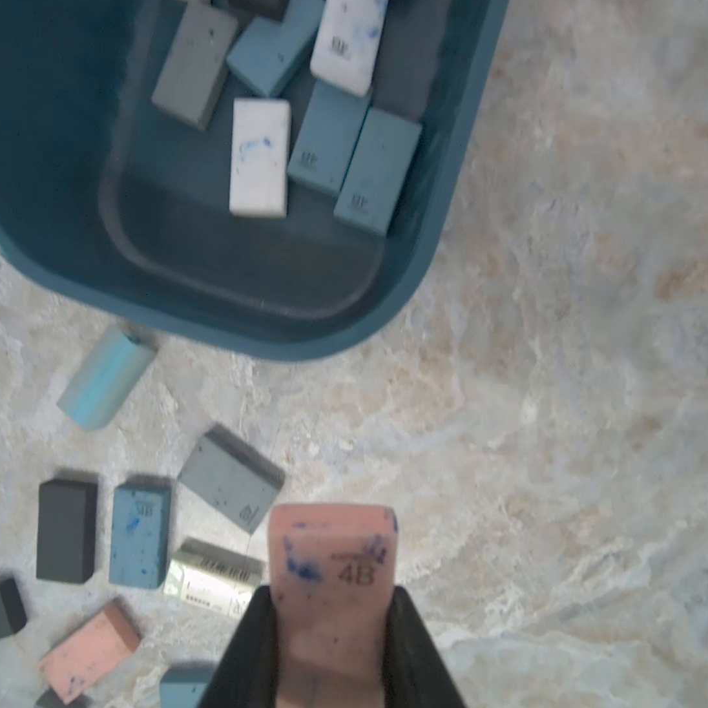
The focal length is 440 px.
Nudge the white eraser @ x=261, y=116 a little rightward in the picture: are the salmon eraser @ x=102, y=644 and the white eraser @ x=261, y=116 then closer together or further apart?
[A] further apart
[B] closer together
A
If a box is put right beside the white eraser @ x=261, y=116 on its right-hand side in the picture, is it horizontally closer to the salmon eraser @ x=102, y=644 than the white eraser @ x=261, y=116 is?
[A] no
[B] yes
A
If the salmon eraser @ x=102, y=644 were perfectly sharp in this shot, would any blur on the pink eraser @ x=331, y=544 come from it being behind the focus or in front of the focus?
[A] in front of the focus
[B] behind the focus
A
